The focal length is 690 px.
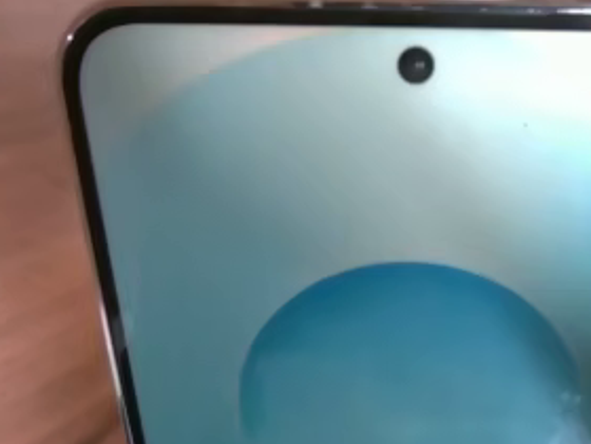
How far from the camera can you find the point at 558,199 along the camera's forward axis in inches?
2.76

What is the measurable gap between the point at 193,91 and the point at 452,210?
3.0 cm

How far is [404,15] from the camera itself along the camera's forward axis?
6.8 centimetres

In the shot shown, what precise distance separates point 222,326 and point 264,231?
0.013 meters

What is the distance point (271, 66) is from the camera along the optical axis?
0.072 metres

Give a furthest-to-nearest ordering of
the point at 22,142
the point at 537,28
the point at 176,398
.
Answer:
the point at 22,142 > the point at 176,398 > the point at 537,28

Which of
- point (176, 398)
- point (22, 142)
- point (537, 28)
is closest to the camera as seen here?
point (537, 28)

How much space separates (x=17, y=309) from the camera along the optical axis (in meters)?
0.295

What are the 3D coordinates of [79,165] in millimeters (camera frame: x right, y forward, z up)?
(-23, 80, 6)

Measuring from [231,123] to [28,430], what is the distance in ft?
0.990

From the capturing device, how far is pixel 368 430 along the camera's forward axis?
0.278ft

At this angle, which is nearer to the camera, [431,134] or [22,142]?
[431,134]

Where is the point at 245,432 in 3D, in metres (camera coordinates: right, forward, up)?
(-0.006, 0.088, -0.027)

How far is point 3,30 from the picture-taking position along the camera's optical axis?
0.236m

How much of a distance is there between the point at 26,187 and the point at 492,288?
230 millimetres

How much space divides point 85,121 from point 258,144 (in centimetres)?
1.9

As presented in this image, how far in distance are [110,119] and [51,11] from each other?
18.8cm

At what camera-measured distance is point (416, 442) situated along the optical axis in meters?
0.084

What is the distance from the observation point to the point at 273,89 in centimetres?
7.3

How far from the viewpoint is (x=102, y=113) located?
77 mm

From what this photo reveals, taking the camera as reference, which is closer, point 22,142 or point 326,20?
point 326,20

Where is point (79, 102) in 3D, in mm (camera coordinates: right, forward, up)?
(-22, 77, 12)

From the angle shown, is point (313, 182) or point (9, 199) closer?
point (313, 182)
